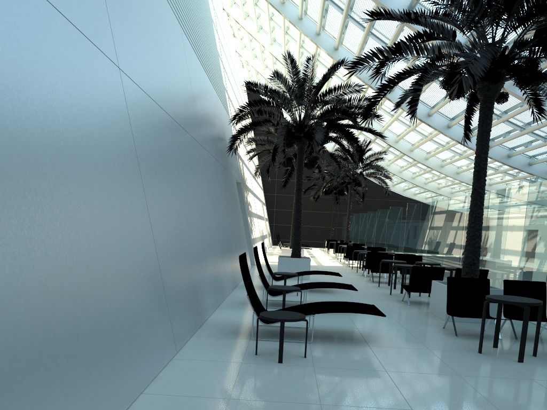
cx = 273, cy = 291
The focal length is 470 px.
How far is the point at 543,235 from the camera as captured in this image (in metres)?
8.28

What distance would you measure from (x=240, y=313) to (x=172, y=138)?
3.14 metres

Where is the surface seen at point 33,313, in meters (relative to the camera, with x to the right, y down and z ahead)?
(-1.41, 0.13, 2.73)

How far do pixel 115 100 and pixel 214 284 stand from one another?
4.41 metres

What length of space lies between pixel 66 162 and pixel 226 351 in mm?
3012

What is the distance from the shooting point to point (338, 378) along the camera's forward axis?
4.93 meters

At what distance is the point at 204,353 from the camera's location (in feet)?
18.4

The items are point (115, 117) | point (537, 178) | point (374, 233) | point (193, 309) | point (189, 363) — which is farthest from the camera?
point (374, 233)

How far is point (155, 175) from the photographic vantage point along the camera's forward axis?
5.90 meters

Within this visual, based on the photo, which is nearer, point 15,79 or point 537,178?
point 15,79

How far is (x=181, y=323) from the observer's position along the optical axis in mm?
6004

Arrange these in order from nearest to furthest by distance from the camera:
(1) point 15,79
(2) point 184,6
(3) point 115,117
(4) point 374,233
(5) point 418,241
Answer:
(1) point 15,79
(3) point 115,117
(2) point 184,6
(5) point 418,241
(4) point 374,233

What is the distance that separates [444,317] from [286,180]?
14595 millimetres

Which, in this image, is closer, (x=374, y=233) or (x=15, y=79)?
(x=15, y=79)

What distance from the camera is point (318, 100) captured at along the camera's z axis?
1406 centimetres

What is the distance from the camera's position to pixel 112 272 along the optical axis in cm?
402

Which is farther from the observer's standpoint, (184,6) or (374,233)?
(374,233)

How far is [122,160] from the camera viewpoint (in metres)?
4.75

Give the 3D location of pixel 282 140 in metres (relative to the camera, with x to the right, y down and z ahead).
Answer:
(0.26, -4.20, 12.89)

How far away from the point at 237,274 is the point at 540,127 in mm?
11552

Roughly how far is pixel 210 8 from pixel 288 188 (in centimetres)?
2135

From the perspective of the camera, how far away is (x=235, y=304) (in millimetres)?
9200

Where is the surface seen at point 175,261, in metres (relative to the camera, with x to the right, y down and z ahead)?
(-1.30, -0.40, 6.20)
